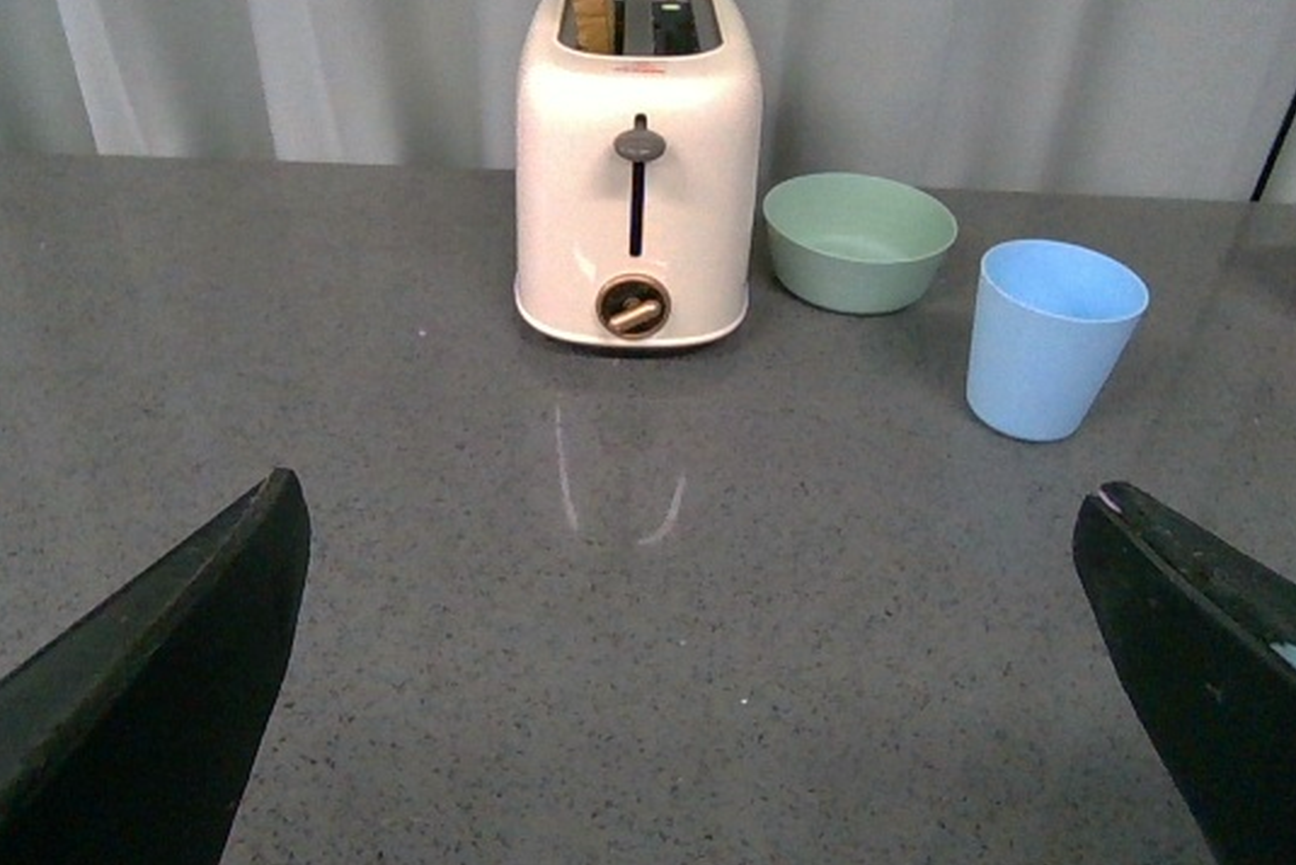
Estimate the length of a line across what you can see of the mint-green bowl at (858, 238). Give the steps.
True size ~ 11.7 cm
Edge pixels: (769, 243), (953, 243)
Apparent size = 953 - 769 = 184 px
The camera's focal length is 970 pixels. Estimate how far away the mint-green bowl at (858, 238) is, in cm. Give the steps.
Depth = focal length * true size / apparent size = 970 * 11.7 / 184 = 61.7 cm
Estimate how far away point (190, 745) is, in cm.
7.8
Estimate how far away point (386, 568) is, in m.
0.413
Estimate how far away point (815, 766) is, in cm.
33.7
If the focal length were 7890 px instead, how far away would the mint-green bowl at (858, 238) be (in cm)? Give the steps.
Depth = focal length * true size / apparent size = 7890 * 11.7 / 184 = 501.7 cm
